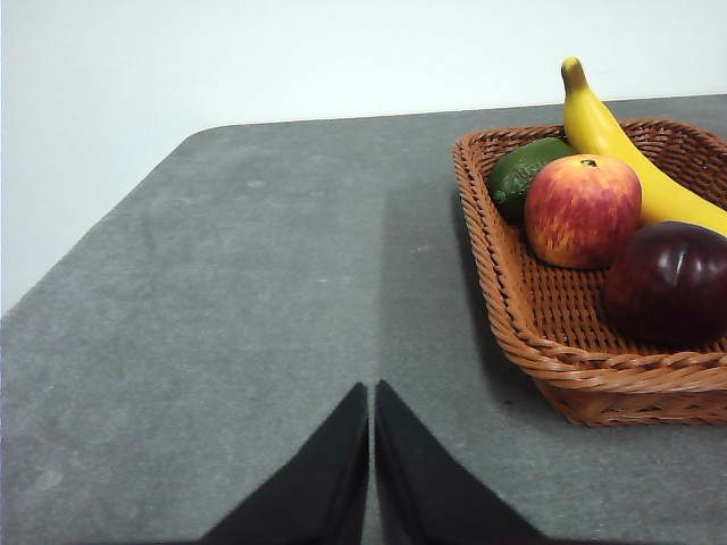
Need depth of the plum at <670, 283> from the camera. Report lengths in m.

About 0.243m.

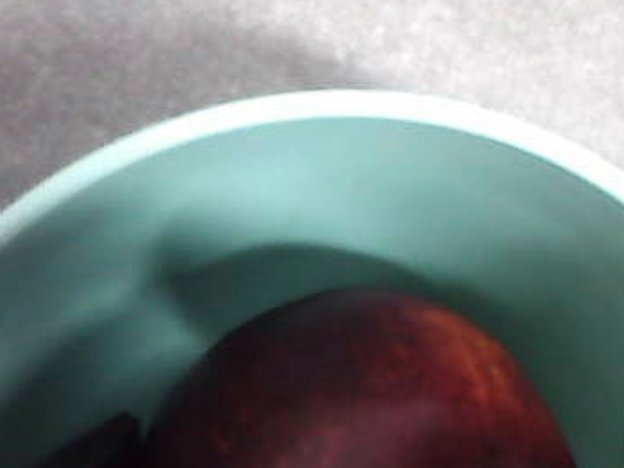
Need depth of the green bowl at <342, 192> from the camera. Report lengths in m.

About 0.124m.

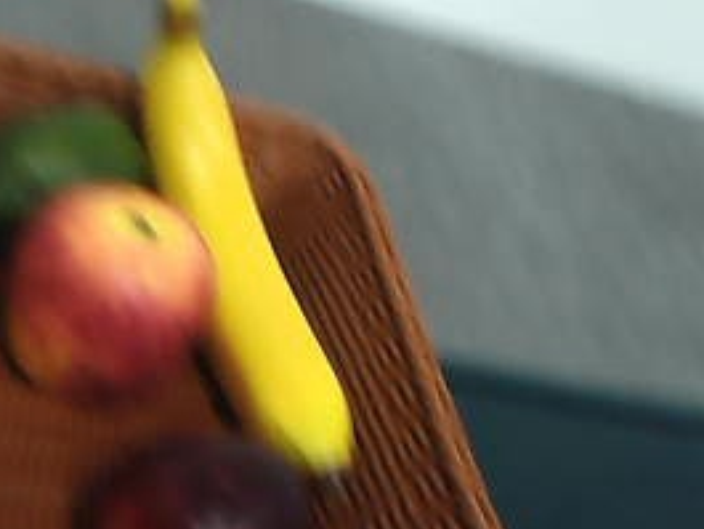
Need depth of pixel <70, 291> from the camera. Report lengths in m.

About 0.372m.

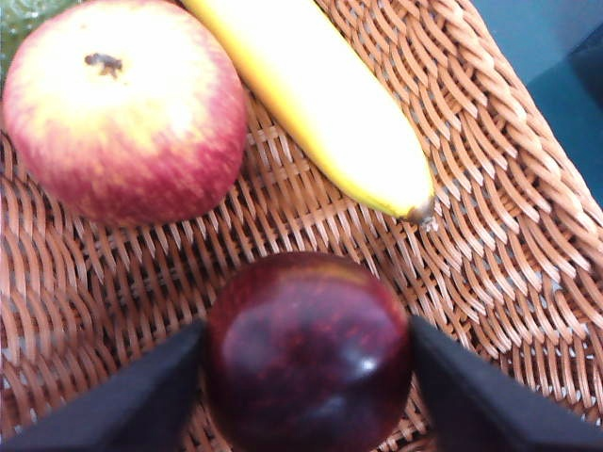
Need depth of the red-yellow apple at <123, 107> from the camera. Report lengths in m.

About 0.113m.

